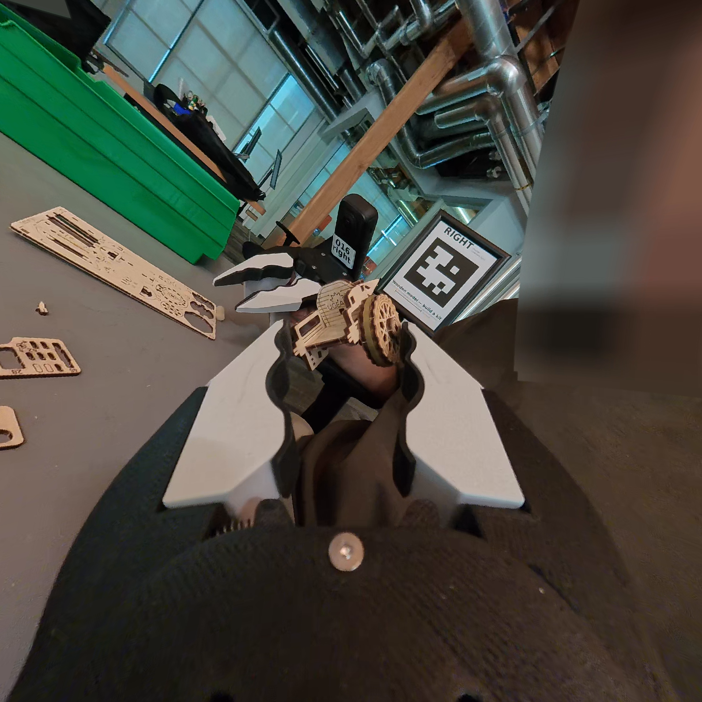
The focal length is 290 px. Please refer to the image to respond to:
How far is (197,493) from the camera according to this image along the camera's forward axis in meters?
0.06

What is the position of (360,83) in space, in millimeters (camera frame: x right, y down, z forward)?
(136, -3909, 4299)

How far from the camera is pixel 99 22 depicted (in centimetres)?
204.6

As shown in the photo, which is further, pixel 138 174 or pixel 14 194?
pixel 138 174

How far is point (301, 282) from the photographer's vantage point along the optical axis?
1.048 feet

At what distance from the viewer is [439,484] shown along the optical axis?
66 millimetres

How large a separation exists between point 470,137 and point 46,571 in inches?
151.52

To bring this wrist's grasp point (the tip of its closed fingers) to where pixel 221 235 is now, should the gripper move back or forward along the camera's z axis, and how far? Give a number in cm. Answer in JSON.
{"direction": "forward", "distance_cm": 27.0}

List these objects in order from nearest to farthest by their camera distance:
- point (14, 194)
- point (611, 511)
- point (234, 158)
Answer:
point (611, 511)
point (14, 194)
point (234, 158)

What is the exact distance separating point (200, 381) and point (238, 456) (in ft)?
0.68

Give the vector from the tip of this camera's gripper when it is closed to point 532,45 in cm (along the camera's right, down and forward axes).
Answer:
(151.8, -253.8, 230.6)

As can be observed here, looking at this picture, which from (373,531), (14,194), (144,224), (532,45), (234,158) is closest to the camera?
(373,531)

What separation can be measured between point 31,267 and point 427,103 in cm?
342.4

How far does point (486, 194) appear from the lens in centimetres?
313.8

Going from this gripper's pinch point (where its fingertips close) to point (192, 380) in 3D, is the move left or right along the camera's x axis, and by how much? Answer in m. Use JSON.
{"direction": "left", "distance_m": 0.132}

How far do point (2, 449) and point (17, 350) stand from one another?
0.200 ft

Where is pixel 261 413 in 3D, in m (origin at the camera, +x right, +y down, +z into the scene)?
(-0.025, 0.017, 0.082)

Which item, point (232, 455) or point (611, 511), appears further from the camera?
point (611, 511)

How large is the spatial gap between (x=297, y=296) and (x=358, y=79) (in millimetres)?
5550

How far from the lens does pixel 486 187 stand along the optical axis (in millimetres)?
3228

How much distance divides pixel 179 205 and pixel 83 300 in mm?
232

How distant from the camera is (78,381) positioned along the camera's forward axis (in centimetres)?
17.2

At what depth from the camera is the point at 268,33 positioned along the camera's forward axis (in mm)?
4617

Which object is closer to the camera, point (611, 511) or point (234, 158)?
point (611, 511)

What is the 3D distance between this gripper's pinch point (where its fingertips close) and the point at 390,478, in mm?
175

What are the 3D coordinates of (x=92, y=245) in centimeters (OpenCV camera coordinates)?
(-24.3, -9.9, 27.7)

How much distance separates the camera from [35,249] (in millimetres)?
227
